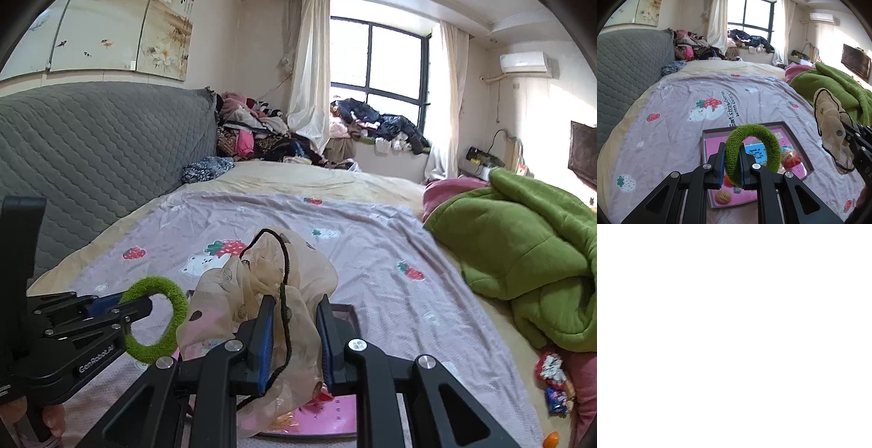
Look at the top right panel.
From the lens, the walnut seen at (723, 196) is about 17.9 centimeters away.
The camera is separated from the lilac strawberry-print blanket seen at (674, 103) by 44.5 centimeters.
From the viewpoint of this photo, the shallow open box seen at (784, 142) is 33.7 centimeters away.
In this image, the depth of the spot at (716, 183) is roughly 6.2 centimeters.
Between the spot at (808, 119) and the spot at (688, 53), the one that comes first in depth is the spot at (808, 119).
